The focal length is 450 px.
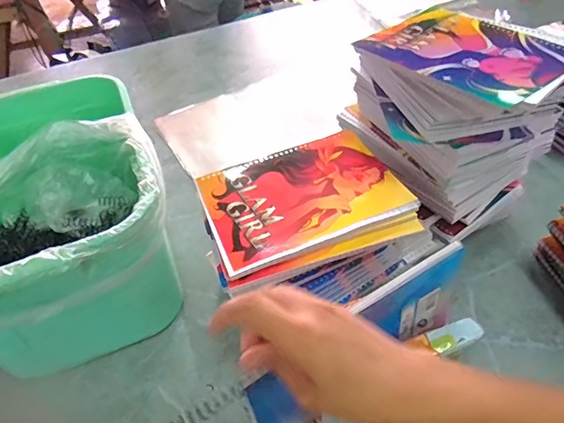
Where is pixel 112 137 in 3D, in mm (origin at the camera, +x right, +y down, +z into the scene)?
(-205, -90, 555)

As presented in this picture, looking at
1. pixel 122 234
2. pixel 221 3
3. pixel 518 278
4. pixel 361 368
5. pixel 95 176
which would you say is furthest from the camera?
pixel 221 3

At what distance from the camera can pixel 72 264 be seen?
38.9 centimetres

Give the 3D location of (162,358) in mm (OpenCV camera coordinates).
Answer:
(-135, 166, 524)

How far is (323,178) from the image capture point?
495 mm

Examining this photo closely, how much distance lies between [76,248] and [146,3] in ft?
8.521

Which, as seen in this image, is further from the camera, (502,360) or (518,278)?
(518,278)

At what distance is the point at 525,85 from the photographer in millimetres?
408

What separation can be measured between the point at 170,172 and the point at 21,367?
14.84 inches

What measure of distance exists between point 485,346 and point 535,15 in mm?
1077

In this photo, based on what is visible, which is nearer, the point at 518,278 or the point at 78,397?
the point at 78,397

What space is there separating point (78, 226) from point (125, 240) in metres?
0.187

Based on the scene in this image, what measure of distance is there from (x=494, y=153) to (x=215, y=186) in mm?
303

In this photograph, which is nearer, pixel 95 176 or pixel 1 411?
pixel 1 411

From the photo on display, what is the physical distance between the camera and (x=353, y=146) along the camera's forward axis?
0.543m

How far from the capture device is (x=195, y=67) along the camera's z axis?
1.071m

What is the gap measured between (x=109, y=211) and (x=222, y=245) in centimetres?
21.9

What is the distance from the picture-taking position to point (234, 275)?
416 mm

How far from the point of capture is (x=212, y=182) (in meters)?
0.510

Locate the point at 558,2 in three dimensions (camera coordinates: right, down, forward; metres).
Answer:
(0.742, -0.560, 1.173)

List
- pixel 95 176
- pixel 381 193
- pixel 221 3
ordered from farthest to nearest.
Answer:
pixel 221 3 > pixel 95 176 > pixel 381 193

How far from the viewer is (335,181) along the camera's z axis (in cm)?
48.9

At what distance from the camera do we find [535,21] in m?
1.196
